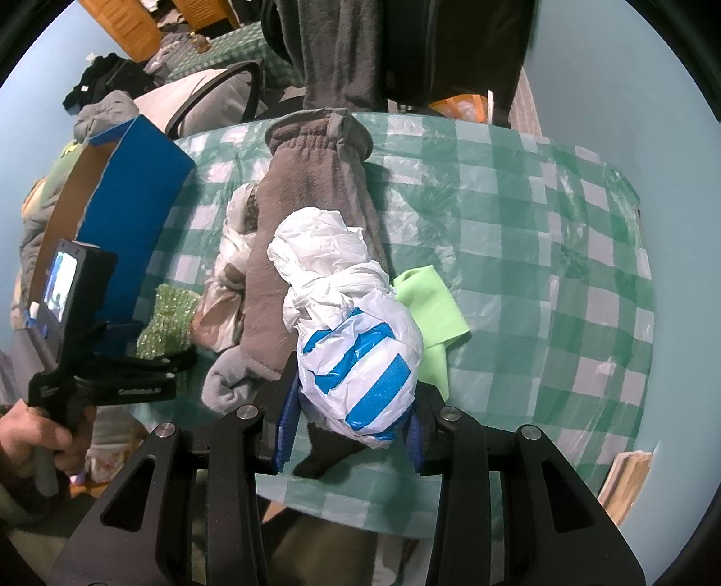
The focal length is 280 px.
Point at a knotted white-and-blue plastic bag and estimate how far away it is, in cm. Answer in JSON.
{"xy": [359, 341], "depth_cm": 8.6}
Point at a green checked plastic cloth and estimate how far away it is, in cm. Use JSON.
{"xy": [527, 226], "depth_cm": 19.2}
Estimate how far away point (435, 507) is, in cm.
15.9
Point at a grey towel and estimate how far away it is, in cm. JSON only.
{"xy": [334, 80], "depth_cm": 45.4}
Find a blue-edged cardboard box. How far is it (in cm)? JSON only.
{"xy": [124, 184], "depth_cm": 20.6}
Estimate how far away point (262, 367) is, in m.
0.17
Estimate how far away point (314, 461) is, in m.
0.17
